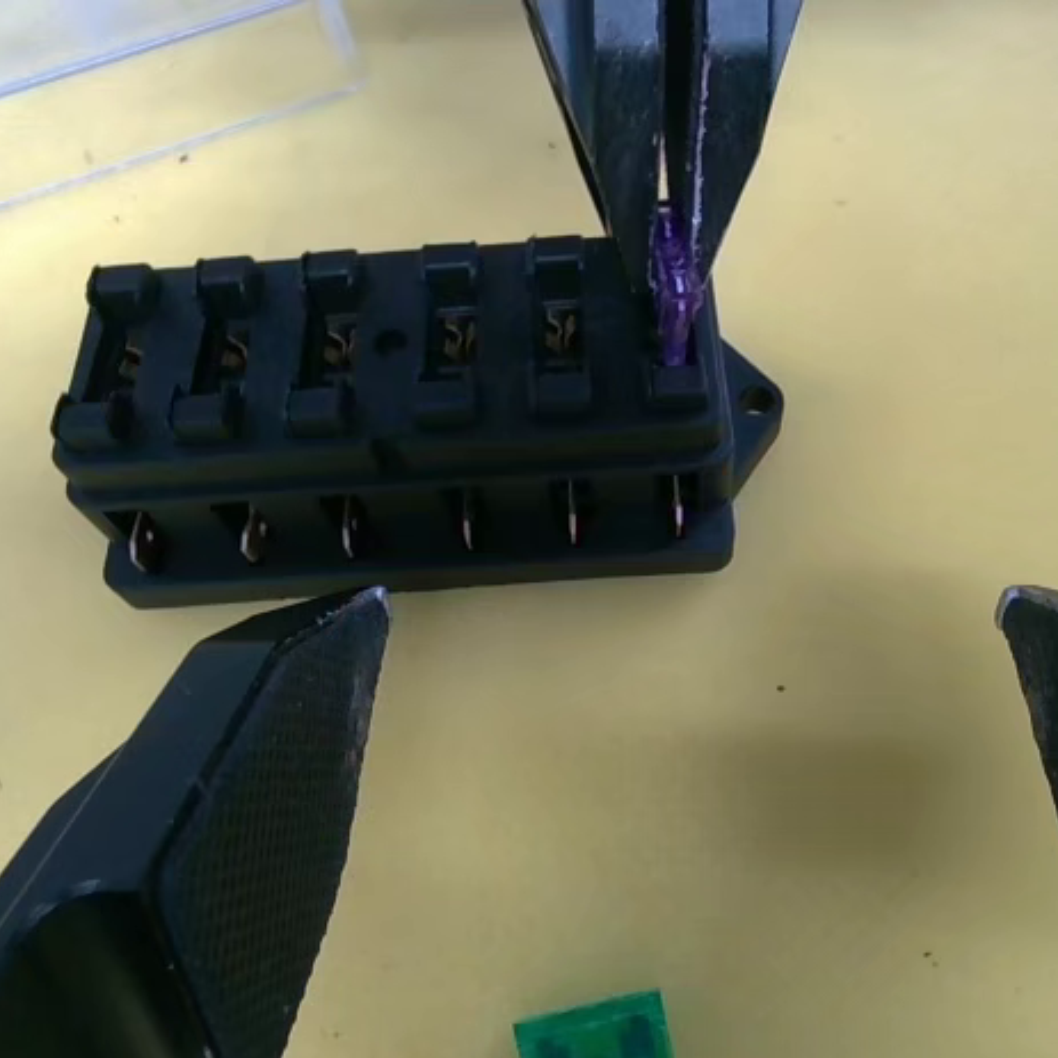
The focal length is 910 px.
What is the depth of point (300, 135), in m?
0.175
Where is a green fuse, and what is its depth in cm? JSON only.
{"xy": [604, 1050], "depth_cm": 9.8}
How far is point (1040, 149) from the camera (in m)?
0.164
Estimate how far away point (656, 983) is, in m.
0.107
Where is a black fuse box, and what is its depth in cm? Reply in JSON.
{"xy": [462, 412], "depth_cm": 11.1}
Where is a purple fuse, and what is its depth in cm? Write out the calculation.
Pixel: (675, 279)
Opposite edges: (678, 220), (678, 364)
Apparent span = 364 - 220 = 144 px
Actual span ~ 1.7 cm
Depth = focal length * actual span / apparent span = 910 * 1.7 / 144 = 10.7 cm
